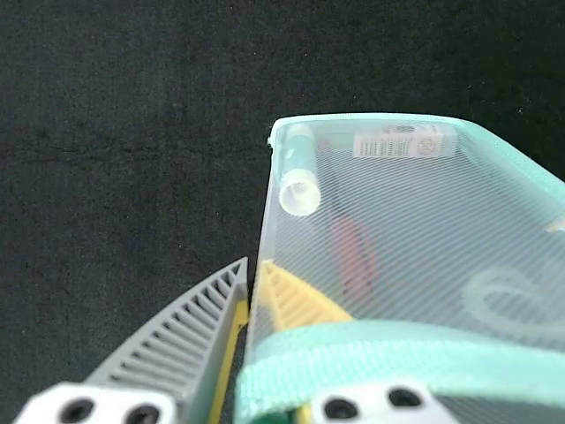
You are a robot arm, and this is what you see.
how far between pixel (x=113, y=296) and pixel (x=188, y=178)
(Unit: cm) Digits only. 8.7
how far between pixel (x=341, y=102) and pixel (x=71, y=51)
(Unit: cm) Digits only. 16.4
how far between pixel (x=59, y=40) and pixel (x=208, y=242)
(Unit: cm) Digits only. 15.1
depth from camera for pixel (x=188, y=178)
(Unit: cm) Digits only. 24.2
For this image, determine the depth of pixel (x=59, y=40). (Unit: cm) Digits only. 24.2
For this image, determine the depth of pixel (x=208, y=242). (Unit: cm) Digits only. 24.5
